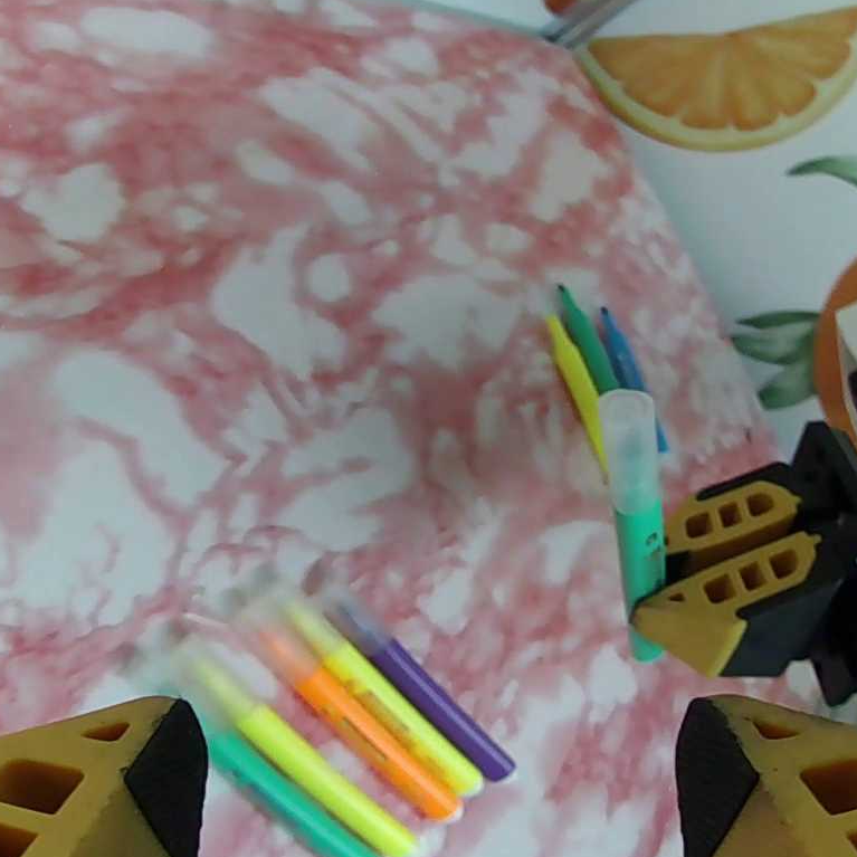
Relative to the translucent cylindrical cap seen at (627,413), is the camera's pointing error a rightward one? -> no
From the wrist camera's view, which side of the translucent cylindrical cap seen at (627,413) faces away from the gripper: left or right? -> right
